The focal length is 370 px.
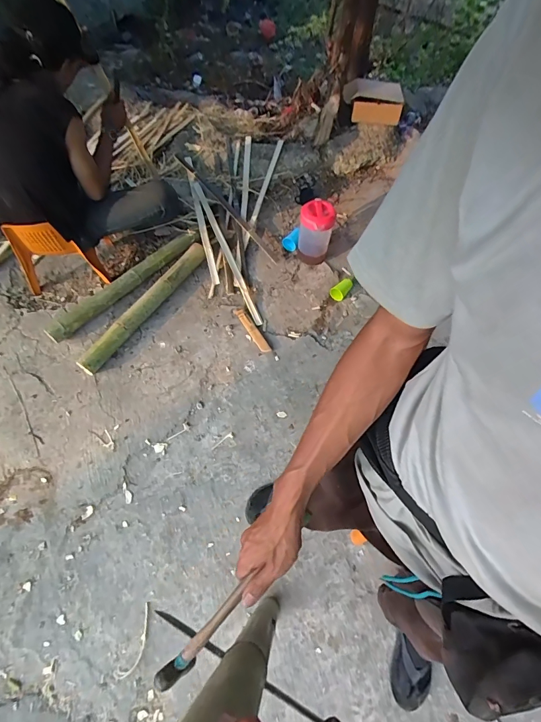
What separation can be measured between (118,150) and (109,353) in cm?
130.0

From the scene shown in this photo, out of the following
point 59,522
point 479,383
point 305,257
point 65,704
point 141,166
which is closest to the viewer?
point 479,383

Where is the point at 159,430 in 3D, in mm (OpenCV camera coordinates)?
(-440, 277, 1472)

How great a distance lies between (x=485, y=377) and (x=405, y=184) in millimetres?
159

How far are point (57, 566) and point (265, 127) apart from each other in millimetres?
2629

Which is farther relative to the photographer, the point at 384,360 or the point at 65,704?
the point at 65,704

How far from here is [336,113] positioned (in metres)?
2.12

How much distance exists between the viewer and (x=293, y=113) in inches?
97.37

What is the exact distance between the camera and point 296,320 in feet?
5.80

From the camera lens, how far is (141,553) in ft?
4.11

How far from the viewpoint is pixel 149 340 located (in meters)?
1.67

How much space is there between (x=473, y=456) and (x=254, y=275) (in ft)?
5.43

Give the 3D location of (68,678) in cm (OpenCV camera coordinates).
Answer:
(-60.1, 94.3, 110.4)

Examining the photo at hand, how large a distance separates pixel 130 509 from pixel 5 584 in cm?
43.9

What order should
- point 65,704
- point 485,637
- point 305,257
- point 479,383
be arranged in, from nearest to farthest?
point 479,383, point 485,637, point 65,704, point 305,257

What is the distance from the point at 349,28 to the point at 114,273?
5.628 ft

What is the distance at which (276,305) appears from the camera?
1.80 meters

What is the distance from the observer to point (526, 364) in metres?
0.22

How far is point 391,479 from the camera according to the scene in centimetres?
43.7

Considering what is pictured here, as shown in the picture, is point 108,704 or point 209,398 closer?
point 108,704

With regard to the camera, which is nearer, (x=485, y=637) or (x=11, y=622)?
(x=485, y=637)

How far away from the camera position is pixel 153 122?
243.8cm

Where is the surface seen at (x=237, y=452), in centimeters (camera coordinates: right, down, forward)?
(-12.9, 35.2, 143.7)
